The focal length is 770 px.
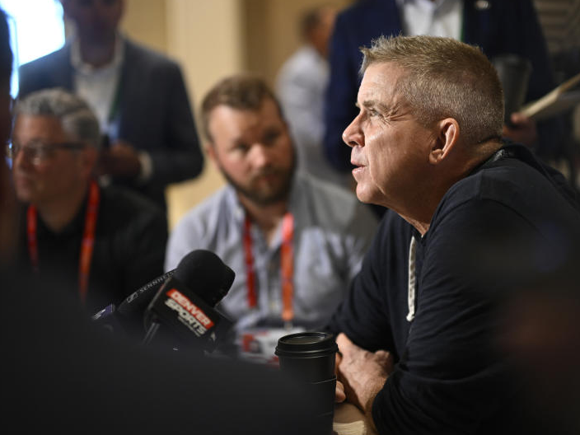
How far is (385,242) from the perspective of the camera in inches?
69.6

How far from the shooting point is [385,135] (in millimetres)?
1509

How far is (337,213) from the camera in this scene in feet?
9.30

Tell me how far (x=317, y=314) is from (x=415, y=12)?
1030mm

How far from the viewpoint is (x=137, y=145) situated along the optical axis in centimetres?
336

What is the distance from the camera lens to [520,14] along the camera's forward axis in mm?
2274

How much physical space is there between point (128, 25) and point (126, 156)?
4332mm

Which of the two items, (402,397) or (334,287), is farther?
(334,287)

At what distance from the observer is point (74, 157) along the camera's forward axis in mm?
2814

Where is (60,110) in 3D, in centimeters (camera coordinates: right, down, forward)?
(-82, -38, 277)

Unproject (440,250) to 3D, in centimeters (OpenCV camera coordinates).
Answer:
(26, 6, 132)

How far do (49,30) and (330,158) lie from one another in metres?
2.64

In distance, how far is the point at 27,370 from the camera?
0.76 m

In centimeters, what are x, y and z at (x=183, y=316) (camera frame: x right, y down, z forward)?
(-17, 16, 124)

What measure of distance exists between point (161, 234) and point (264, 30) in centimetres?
396

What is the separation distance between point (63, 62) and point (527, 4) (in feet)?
6.59

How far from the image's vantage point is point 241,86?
2851mm

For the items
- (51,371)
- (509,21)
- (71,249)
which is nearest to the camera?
(51,371)

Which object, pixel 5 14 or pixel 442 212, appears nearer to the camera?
pixel 5 14

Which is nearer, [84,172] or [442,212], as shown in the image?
[442,212]

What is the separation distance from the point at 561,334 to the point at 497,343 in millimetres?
122

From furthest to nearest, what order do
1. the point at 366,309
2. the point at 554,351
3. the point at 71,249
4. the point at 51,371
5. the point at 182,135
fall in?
1. the point at 182,135
2. the point at 71,249
3. the point at 366,309
4. the point at 554,351
5. the point at 51,371

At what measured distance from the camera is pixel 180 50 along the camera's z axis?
589 cm
